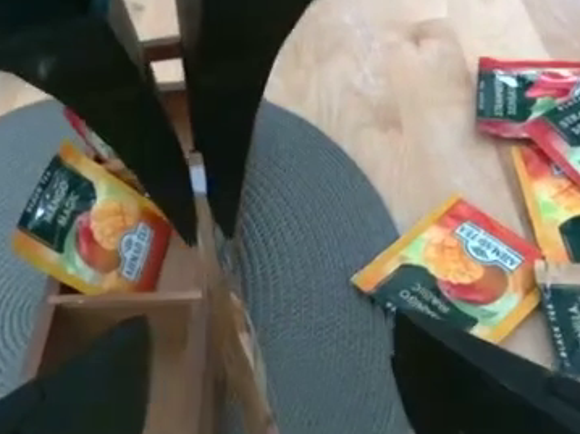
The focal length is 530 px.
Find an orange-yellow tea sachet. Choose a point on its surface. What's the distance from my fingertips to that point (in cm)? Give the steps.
Where the fingertips would meet: pixel (268, 327), depth ≈ 11.0 cm
Orange-yellow tea sachet: pixel (453, 275), depth ≈ 24.2 cm
Ahead = object depth - fingertip depth = 24.2 - 11.0 = 13.2 cm
Right of the fingertips ≈ 9.8 cm
Down from the fingertips ≈ -0.1 cm
Total distance = sqrt(ahead^2 + right^2 + down^2) = sqrt(13.2^2 + 9.8^2 + (-0.1)^2) = 16.4 cm
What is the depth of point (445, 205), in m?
0.267
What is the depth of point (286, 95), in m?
0.346
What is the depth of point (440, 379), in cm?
8.7
